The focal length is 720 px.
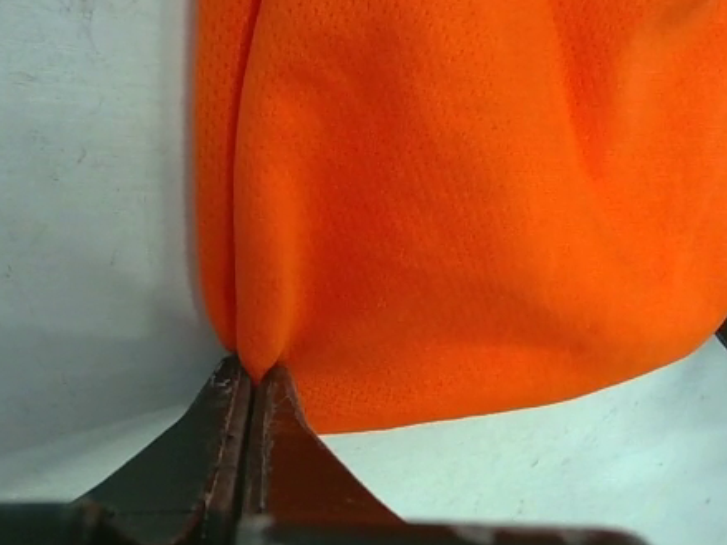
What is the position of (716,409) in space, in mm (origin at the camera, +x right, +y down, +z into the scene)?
(142, 56, 305)

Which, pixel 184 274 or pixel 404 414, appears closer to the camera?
pixel 184 274

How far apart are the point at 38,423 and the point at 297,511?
0.076 metres

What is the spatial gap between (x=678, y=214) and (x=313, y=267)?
10.1 centimetres

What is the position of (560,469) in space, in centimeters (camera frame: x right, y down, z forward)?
(6.8, 6.9, 25.6)

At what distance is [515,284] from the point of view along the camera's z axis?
159 mm

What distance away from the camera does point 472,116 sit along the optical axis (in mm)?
135

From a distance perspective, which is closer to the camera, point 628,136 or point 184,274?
point 184,274

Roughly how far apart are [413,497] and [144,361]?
0.352ft

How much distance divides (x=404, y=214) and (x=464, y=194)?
12mm

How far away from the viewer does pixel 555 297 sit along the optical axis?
0.167m

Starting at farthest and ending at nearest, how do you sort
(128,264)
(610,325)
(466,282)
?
(610,325), (466,282), (128,264)

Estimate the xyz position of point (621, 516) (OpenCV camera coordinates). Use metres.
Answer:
(0.106, 0.101, 0.307)

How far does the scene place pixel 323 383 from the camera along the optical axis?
155mm

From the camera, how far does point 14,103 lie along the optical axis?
100 millimetres

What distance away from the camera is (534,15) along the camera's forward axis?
0.453ft

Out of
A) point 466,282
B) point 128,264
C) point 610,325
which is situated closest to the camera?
point 128,264

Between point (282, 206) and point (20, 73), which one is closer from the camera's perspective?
point (20, 73)

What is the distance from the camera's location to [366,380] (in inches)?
6.33

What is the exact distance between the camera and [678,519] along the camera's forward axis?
345 mm

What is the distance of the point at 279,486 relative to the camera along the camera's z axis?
0.082m

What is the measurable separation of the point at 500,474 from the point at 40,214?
173mm

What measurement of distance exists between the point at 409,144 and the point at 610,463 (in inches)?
7.45
